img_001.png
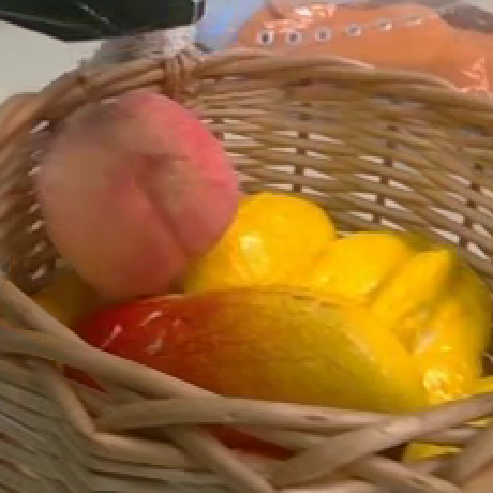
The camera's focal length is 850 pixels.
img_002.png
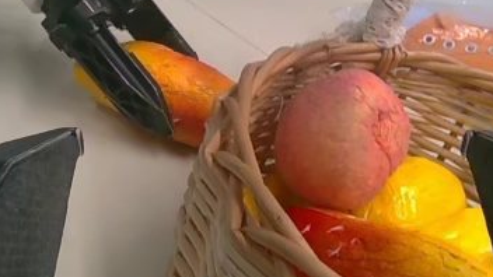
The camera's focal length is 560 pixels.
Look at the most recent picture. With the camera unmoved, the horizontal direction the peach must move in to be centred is left.
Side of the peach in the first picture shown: left.
